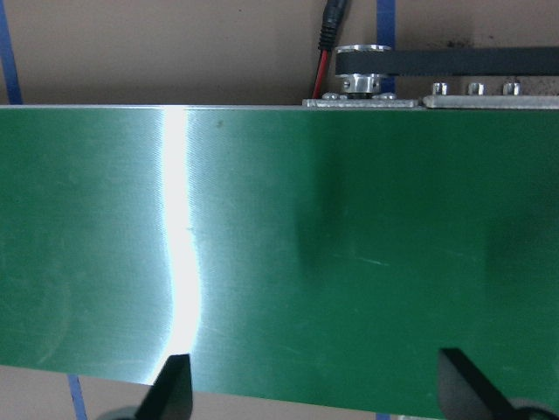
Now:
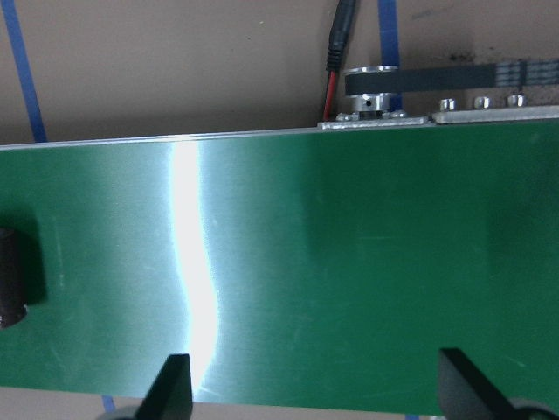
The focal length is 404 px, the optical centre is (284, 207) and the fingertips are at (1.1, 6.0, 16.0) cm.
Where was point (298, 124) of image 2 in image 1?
[285, 102]
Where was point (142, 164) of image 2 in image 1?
[133, 133]
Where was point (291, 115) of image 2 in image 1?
[278, 94]
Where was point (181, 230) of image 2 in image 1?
[170, 210]
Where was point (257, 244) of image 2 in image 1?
[245, 232]
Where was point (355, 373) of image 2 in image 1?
[345, 371]
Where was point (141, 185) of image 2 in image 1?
[131, 157]
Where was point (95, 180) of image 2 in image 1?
[83, 149]
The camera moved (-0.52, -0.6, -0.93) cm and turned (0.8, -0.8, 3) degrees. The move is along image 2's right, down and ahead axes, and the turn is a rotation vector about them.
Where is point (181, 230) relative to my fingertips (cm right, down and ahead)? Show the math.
Match in image 1: (170, 210)
Lens distortion: small
Corrected for the turn = (170, 210) rotated by (-0.8, 0.8, -3) degrees = (176, 221)
Shift in y = 221 - 230 = -9 px, too small to triangulate
Estimated depth ≈ 21.0 cm
Right of the camera = (x - centre x) · depth / focal length = (181 - 284) · 21.0 / 404 = -5.4 cm
Down from the camera = (y - centre y) · depth / focal length = (230 - 207) · 21.0 / 404 = 1.2 cm
Offset = (right, down, depth) - fingertips = (-5.4, 1.2, 21.0) - (1.1, 6.0, 16.0) = (-6.5, -4.8, 5.0) cm
Would the fingertips close on that exact spot? no
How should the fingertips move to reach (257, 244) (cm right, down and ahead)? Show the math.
Match in image 1: (245, 232)
Lens distortion: small
Corrected for the turn = (245, 232) rotated by (-0.8, 0.8, -3) degrees = (252, 239)
Shift in x = 252 - 257 = -5 px, too small to triangulate
Estimated depth ≈ 20.5 cm
Right of the camera = (x - centre x) · depth / focal length = (257 - 284) · 20.5 / 404 = -1.4 cm
Down from the camera = (y - centre y) · depth / focal length = (244 - 207) · 20.5 / 404 = 1.9 cm
Offset = (right, down, depth) - fingertips = (-1.4, 1.9, 20.5) - (1.1, 6.0, 16.0) = (-2.5, -4.1, 4.5) cm
Would the fingertips close on that exact spot? no
